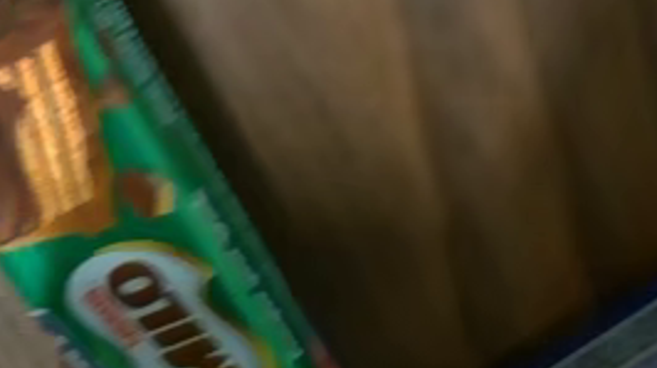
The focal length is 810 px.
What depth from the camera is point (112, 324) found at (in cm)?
9.2

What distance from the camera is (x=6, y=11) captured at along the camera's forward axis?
0.08 metres

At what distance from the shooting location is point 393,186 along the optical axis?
11.6 centimetres

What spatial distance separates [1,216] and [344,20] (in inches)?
1.99

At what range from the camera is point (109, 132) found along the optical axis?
3.38 inches

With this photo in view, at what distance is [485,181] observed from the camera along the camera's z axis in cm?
11.8

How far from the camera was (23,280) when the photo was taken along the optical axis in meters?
0.09

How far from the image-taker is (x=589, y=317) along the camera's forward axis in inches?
5.03

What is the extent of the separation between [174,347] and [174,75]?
0.04 m

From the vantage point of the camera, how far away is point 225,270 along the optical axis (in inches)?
3.70

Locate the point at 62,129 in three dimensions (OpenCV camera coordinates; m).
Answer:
(-0.029, -0.006, 0.085)

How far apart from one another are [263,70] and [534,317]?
0.185 ft

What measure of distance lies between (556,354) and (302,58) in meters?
0.06

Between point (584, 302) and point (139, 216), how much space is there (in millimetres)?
72

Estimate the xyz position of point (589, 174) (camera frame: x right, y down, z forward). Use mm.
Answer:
(37, -1, 121)

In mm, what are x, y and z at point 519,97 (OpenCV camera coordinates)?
(26, -12, 116)

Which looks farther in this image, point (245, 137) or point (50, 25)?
point (245, 137)

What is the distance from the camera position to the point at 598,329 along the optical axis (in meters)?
0.12

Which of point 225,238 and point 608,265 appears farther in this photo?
point 608,265

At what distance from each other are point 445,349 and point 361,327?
0.55 inches

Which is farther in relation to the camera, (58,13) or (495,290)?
(495,290)
